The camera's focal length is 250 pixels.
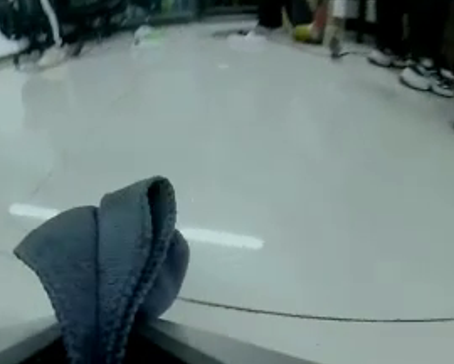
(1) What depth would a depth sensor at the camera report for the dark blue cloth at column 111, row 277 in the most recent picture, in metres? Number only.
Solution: 0.083
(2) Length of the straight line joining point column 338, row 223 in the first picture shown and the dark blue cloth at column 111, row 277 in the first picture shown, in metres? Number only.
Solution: 0.324
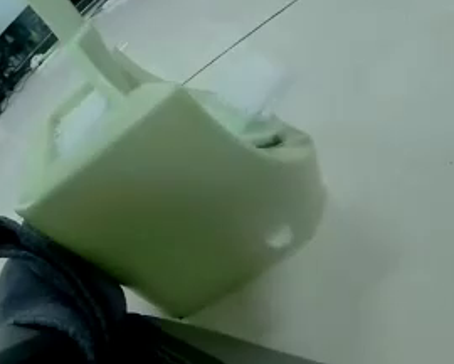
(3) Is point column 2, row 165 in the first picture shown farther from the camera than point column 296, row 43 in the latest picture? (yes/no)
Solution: Yes
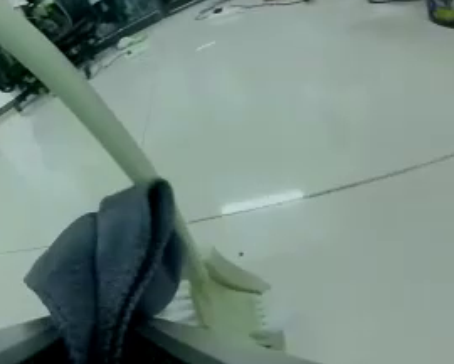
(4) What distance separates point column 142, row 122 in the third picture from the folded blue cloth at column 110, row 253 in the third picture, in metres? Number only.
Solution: 0.672
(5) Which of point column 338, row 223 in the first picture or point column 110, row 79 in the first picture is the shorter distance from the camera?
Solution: point column 338, row 223 in the first picture
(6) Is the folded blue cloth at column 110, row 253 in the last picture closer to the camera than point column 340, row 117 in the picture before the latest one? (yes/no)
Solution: Yes
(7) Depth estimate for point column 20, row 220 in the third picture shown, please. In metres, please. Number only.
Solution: 0.496
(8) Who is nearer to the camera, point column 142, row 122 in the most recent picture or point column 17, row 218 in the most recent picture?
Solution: point column 17, row 218 in the most recent picture
